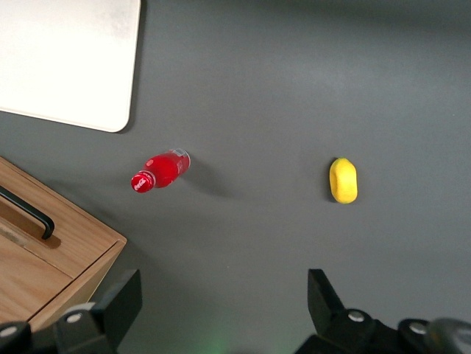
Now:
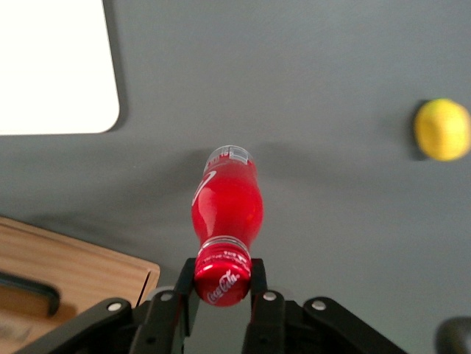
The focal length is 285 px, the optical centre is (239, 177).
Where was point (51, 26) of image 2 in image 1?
[100, 63]
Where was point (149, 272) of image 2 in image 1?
[118, 240]
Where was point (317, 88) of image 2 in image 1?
[260, 134]
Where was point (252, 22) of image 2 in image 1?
[223, 84]
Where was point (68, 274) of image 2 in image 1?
[61, 221]
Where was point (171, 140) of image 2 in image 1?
[156, 148]
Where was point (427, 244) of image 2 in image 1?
[336, 272]
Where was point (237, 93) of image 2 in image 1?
[206, 126]
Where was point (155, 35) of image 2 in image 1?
[161, 79]
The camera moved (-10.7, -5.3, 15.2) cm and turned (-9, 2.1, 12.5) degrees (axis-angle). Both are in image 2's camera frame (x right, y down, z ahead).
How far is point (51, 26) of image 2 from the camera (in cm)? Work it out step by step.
Same point in image 1: (100, 63)
Lens distortion: small
With the camera's turn undone = (100, 63) rotated by (9, -2.1, -12.5) degrees = (48, 43)
Shift in y = 43 - 26 = 17 px
Pixels from centre = 43 - 177 = -134 px
Depth = (focal length × move down - pixels from centre × move ahead) / shift = (285 × (-5.3) - (-134) × 15.2) / 17 = (-1510.5 - (-2036.8)) / 17 = 526.3 / 17 = 31.0 cm
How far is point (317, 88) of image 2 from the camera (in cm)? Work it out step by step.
Same point in image 1: (260, 134)
Lens distortion: small
With the camera's turn undone = (260, 134) rotated by (9, -2.1, -12.5) degrees = (235, 85)
Shift in x = 235 - 317 = -82 px
Pixels from centre = 235 - 239 = -4 px
Depth = (focal length × move right - pixels from centre × move ahead) / shift = (285 × (-10.7) - (-4) × 15.2) / (-82) = (-3049.5 - (-60.8)) / (-82) = -2988.7 / (-82) = 36.4 cm
